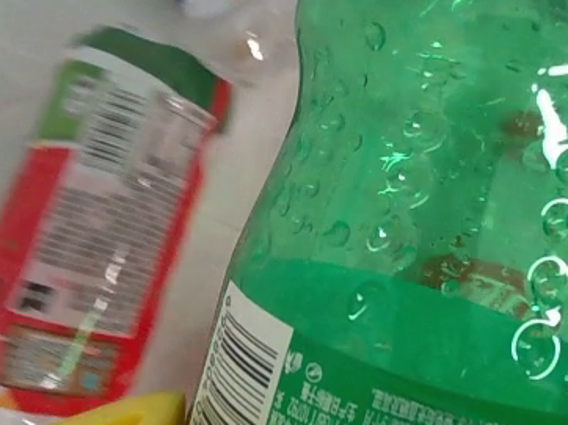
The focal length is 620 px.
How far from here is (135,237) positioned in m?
0.201

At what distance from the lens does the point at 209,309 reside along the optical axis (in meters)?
0.265

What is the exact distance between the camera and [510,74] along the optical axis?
62 mm

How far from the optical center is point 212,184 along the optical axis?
27.6 centimetres

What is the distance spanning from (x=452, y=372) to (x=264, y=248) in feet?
0.081

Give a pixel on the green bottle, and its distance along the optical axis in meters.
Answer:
(495, 121), 0.063 meters

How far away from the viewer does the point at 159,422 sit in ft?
0.264

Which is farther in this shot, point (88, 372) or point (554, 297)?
point (88, 372)

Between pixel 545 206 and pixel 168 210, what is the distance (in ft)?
0.512

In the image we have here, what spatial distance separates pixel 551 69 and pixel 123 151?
0.161 m

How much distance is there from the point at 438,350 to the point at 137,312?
0.516ft

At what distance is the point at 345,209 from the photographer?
66 millimetres

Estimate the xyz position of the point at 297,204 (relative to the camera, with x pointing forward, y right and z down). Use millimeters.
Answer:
(70, 2, -1)

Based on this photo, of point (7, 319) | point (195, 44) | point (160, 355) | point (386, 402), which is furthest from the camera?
point (195, 44)

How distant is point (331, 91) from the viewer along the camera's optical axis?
0.234 ft

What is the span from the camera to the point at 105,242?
7.79 inches

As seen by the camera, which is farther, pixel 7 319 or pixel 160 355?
pixel 160 355

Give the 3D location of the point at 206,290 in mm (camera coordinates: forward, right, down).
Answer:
(266, -32, 33)
